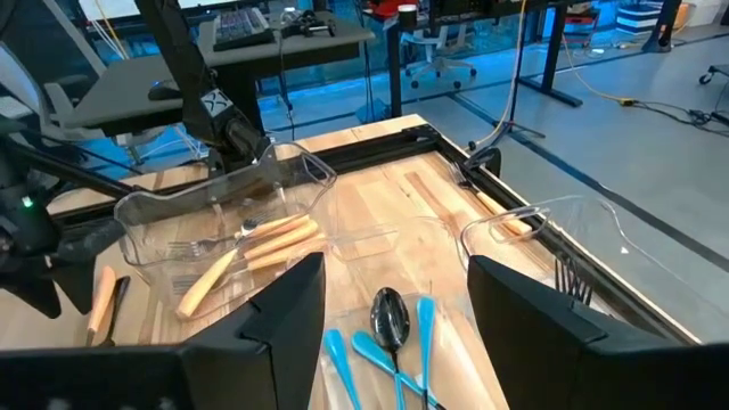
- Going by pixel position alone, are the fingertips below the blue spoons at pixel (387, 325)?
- no
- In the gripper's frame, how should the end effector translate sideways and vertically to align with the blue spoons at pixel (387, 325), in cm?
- right 0.6 centimeters and down 19.6 centimeters
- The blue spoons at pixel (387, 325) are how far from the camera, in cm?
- 38.2 centimeters
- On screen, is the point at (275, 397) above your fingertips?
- no
